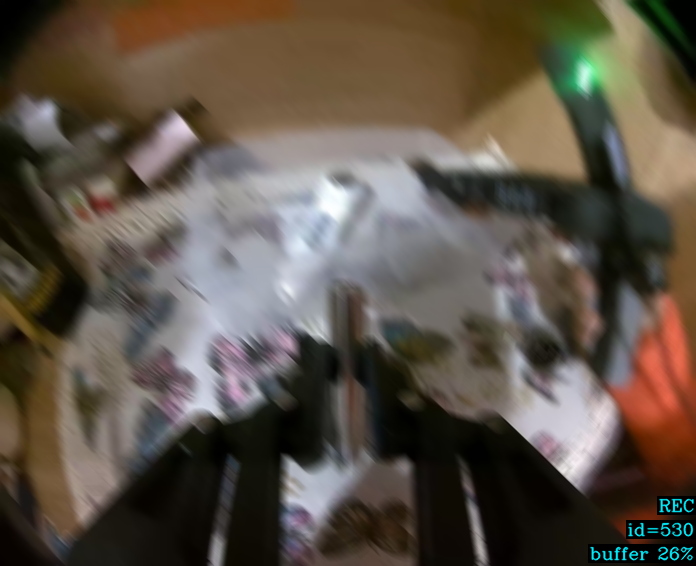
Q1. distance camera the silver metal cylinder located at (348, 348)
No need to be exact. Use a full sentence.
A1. From where the picture was taken, the silver metal cylinder located at (348, 348) is about 111 mm away.

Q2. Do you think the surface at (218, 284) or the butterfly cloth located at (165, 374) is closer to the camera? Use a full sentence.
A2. Of the surface at (218, 284) and the butterfly cloth located at (165, 374), the camera is closer to the surface at (218, 284).

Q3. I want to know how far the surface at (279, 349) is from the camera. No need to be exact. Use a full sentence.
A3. From the viewpoint of this photo, the surface at (279, 349) is 172 mm away.

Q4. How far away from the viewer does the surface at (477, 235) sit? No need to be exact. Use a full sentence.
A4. Seen from the camera, the surface at (477, 235) lies at a depth of 185 mm.

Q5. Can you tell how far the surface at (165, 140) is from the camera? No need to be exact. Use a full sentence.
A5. The distance from the camera to the surface at (165, 140) is 186 mm.

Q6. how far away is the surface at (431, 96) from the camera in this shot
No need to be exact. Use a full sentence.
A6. The estimated depth of the surface at (431, 96) from the camera is 332 mm.

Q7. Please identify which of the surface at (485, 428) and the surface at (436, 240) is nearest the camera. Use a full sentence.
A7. From the camera's viewpoint, the closer of the surface at (485, 428) and the surface at (436, 240) is the surface at (485, 428).

